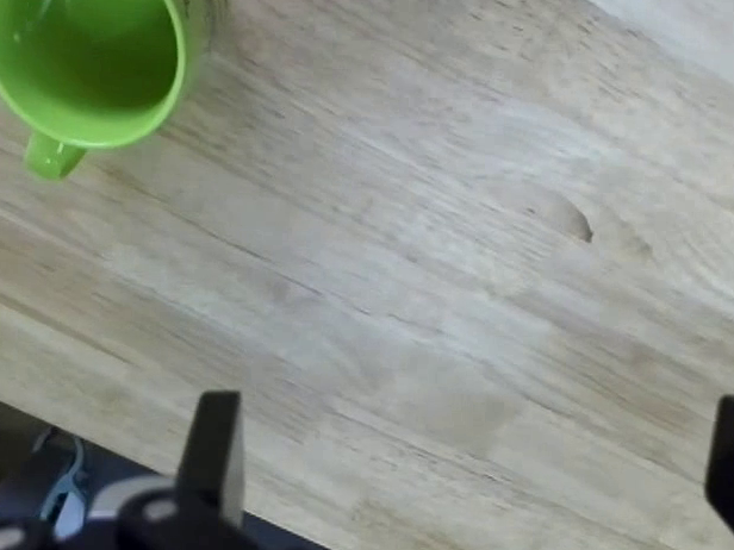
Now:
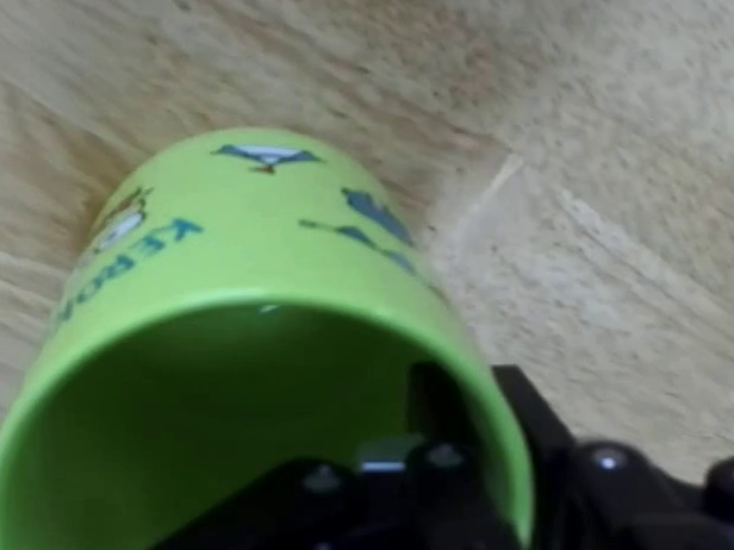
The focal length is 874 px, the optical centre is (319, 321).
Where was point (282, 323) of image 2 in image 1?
[154, 45]
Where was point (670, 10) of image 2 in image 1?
out of view
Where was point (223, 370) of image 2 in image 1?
[129, 73]
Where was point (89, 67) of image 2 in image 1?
out of view
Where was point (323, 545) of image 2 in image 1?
on the gripper
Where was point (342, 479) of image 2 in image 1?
on the gripper
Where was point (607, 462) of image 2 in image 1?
on the gripper
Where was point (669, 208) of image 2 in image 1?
out of view
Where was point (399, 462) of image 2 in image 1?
on the gripper
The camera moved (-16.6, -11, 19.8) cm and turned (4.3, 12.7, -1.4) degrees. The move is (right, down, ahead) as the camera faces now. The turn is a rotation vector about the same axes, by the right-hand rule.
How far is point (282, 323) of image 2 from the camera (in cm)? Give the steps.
Same point in image 1: (154, 45)
Lens distortion: small
With the camera's turn undone = (154, 45) rotated by (-4.3, -12.7, 1.4) degrees = (-46, 93)
Parallax in x = -46 − 282 = -328 px
Pixels from centre = -46 − 319 = -365 px
Depth = (focal length × move right − pixels from centre × move ahead) ÷ parallax = (874 × (-16.6) − (-365) × 19.8) ÷ (-328) = (-14508.4 − (-7227)) ÷ (-328) = -7281.4 ÷ (-328) = 22.2 cm
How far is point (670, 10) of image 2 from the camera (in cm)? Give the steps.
Same point in image 1: out of view, so can't triangulate
Depth ≈ 20.1 cm
